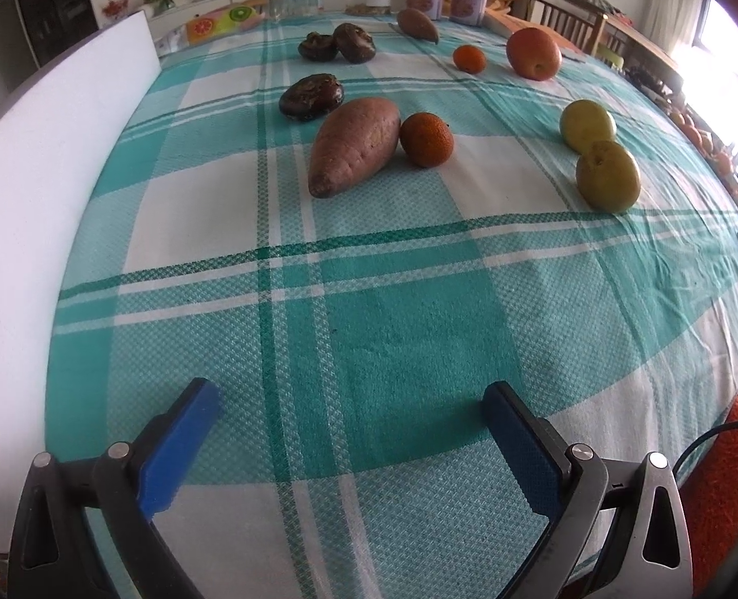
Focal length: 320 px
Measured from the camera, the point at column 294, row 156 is 16.9cm away.
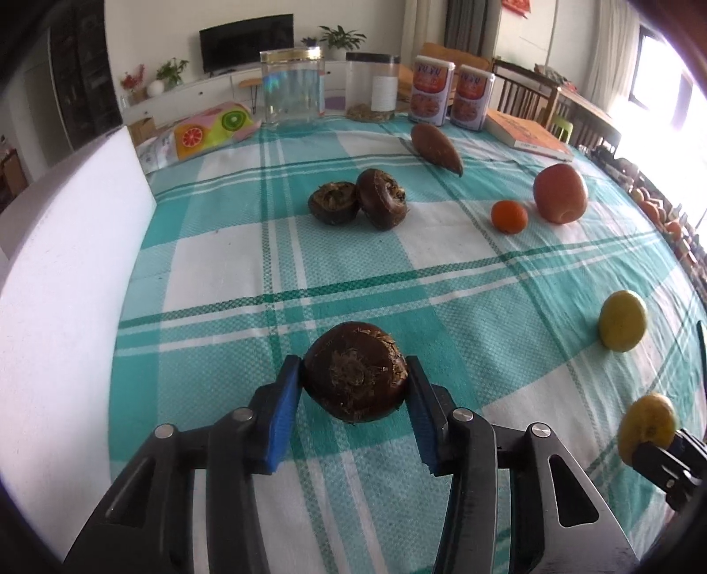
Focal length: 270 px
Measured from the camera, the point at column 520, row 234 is 21.6cm away.
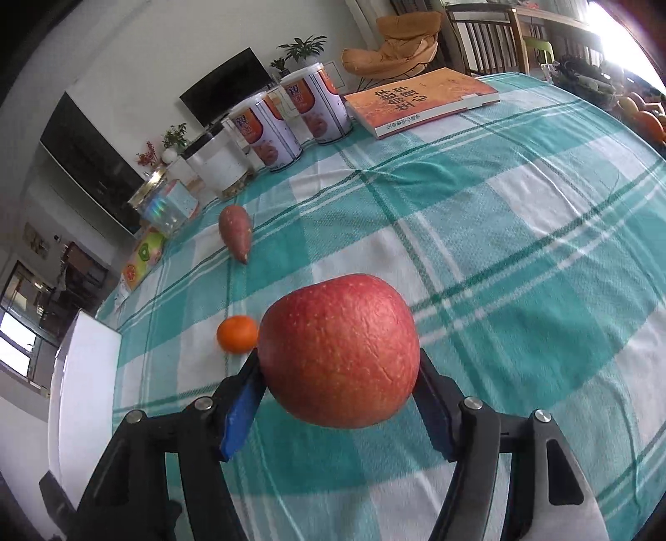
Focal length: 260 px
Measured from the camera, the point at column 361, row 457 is 12.4cm away.
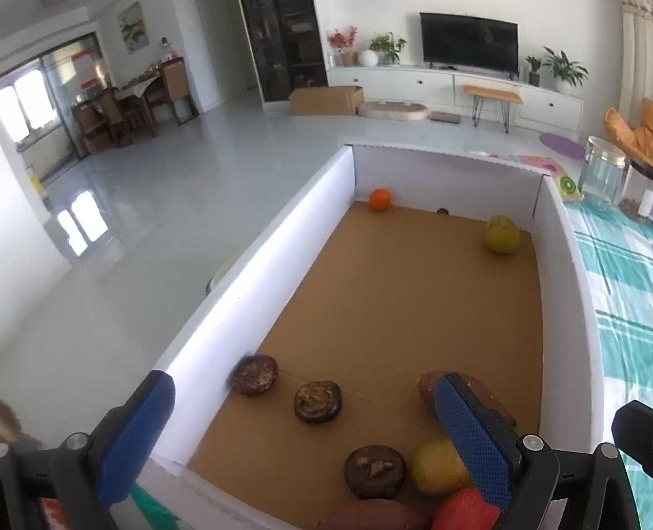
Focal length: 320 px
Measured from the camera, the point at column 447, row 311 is 31.9cm away.
